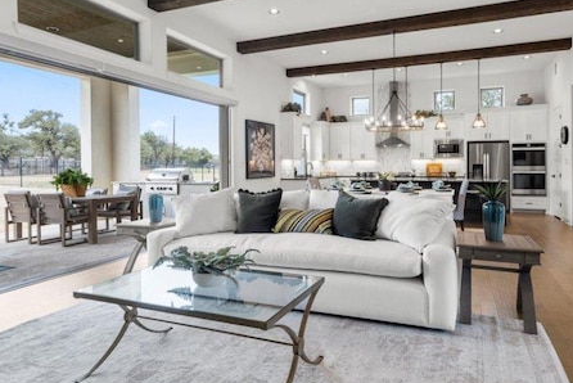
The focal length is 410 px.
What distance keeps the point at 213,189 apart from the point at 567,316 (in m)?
4.98

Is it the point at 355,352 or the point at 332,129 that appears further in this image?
the point at 332,129

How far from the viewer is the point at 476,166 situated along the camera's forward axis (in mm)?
9581

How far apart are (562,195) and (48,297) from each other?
855 centimetres

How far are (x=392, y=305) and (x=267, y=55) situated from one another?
6.13 meters

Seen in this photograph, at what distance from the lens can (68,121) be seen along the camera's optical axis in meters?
8.69

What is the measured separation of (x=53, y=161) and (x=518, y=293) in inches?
333

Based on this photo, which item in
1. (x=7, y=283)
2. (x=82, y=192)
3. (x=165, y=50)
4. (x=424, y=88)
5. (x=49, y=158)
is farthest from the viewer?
(x=424, y=88)

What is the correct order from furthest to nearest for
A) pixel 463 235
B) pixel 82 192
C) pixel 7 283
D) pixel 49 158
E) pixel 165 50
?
pixel 49 158, pixel 82 192, pixel 165 50, pixel 7 283, pixel 463 235

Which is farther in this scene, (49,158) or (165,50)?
(49,158)

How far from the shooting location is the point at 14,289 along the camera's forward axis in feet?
12.6

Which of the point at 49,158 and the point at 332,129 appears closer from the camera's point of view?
the point at 49,158

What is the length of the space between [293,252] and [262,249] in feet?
0.87

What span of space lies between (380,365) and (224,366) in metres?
0.86

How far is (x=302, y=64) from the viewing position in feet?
28.2

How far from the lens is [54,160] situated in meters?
8.45

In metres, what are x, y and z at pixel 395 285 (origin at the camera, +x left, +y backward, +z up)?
(-0.73, -2.79, -0.63)

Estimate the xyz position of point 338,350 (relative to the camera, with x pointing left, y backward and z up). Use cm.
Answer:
(-31, -251, -94)

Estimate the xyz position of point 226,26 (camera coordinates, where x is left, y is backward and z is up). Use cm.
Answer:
(92, -627, 256)

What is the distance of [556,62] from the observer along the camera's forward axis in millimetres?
8070

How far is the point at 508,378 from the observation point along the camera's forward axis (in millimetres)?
2141

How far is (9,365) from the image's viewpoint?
7.81ft

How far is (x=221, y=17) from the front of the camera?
5.91 m
